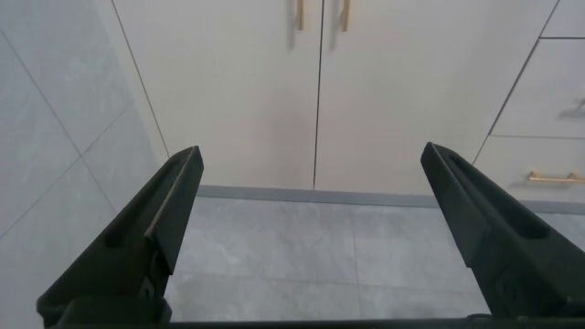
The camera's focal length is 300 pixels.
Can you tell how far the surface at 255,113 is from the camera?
27.7 inches
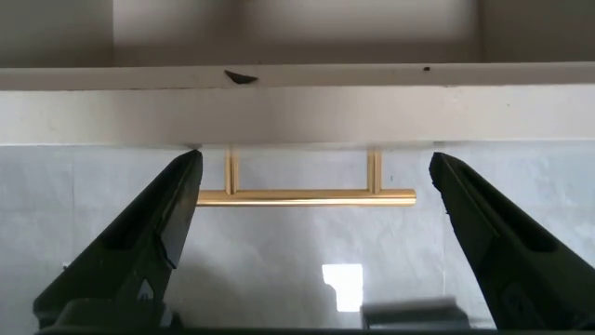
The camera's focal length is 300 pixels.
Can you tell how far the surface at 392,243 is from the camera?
26.2 inches
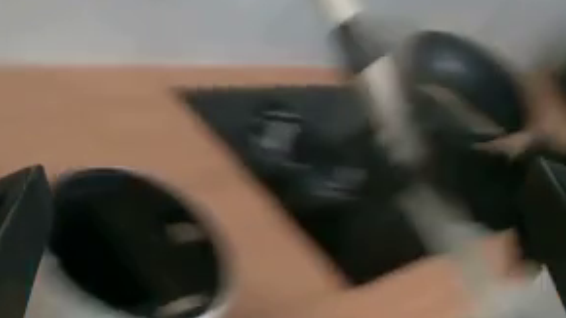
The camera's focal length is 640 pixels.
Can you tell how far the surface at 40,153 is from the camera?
27.0 inches
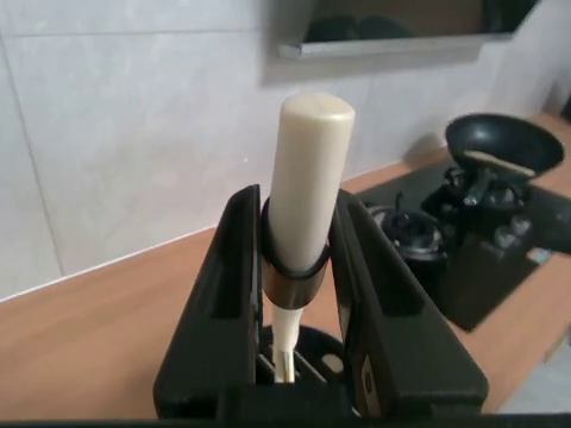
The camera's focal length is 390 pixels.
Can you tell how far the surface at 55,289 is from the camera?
24.2 inches
